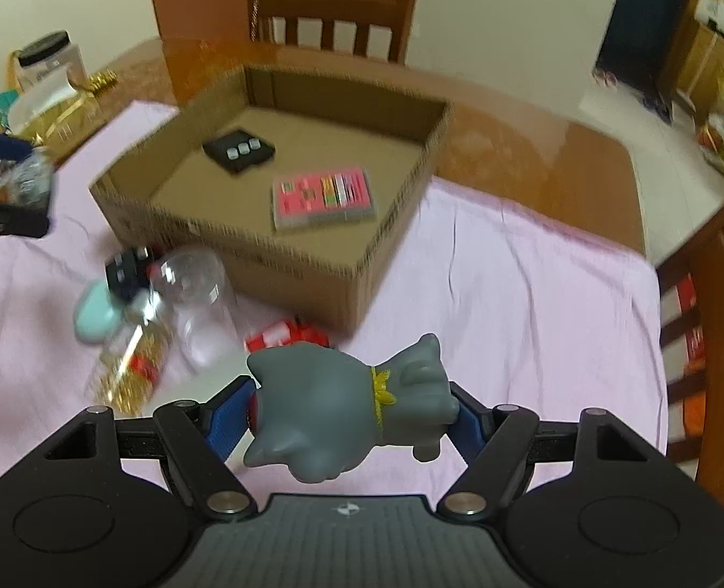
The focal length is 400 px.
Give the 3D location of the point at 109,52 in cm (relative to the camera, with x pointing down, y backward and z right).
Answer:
(-91.7, -108.5, -94.1)

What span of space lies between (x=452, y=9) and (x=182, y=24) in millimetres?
1294

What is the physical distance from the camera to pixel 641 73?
2580 mm

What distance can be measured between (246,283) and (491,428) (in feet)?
0.744

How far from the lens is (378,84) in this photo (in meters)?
0.376

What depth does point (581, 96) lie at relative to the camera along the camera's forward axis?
64.86 inches

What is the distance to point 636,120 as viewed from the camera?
2078mm

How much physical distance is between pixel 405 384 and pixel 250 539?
77 millimetres

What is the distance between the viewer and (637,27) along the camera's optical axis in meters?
2.288

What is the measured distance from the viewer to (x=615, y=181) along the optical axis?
43.5 cm

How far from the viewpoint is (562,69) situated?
1.584 meters

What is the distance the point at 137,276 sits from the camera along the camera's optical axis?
0.268 meters

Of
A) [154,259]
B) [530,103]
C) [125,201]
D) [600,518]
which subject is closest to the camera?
[600,518]

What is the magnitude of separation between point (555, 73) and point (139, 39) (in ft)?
6.238

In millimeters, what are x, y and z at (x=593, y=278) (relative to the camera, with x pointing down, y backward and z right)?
(-14, -336, 219)

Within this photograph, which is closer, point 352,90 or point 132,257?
point 132,257

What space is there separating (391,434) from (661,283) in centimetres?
51.1

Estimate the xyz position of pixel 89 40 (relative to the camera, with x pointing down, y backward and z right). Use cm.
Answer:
(-91.6, -97.2, -96.5)

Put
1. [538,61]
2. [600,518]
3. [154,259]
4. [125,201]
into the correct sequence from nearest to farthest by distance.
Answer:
[600,518], [125,201], [154,259], [538,61]

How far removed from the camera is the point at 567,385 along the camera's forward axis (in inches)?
10.94

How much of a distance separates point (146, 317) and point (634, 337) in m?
0.403

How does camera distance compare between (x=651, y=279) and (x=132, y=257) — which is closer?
(x=132, y=257)

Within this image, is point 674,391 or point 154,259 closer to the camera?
point 154,259
